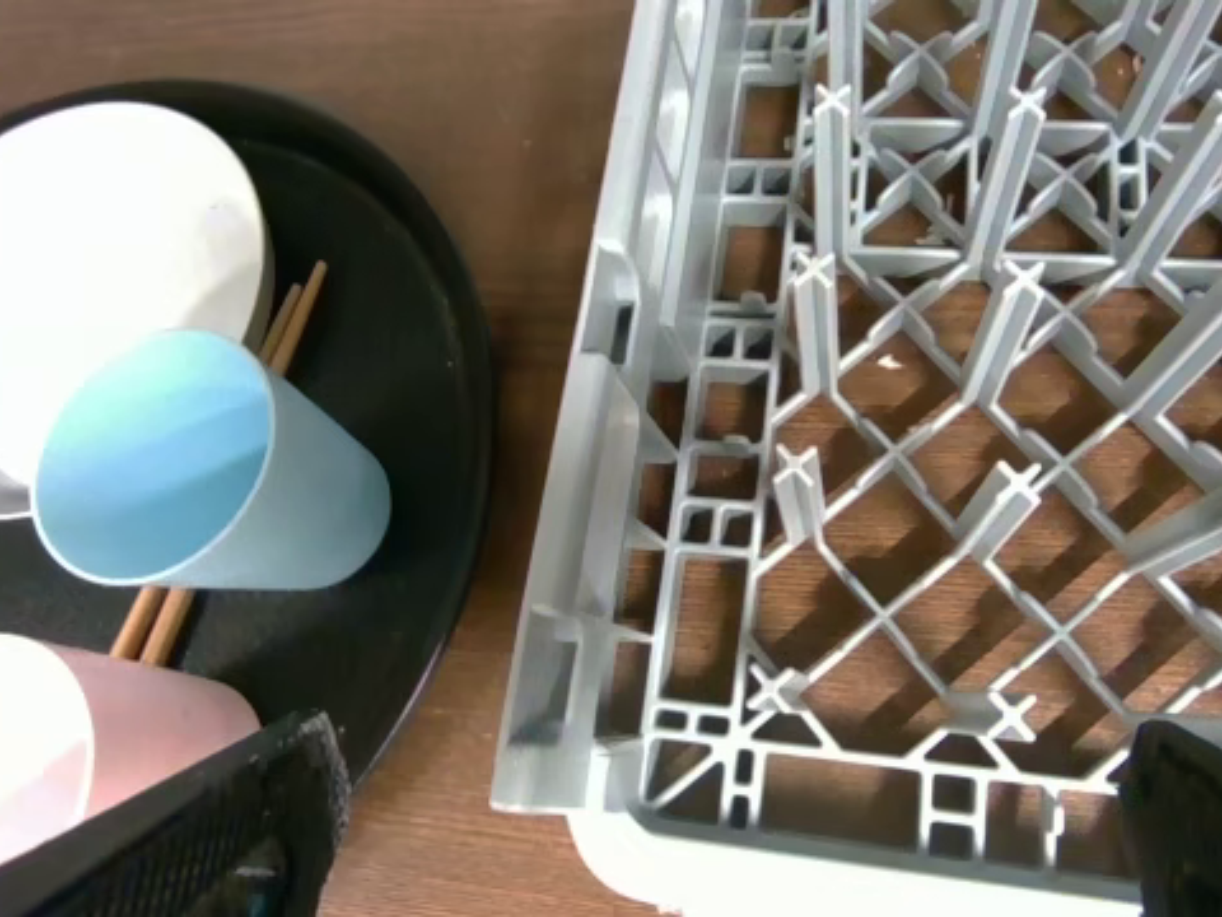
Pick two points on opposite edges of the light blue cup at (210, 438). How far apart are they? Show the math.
Real span ≈ 7.4 cm
Edge pixels: (210, 334), (210, 587)
Apparent span = 587 − 334 = 253 px
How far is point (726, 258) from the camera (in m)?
0.32
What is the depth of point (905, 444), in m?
0.28
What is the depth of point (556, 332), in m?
0.33
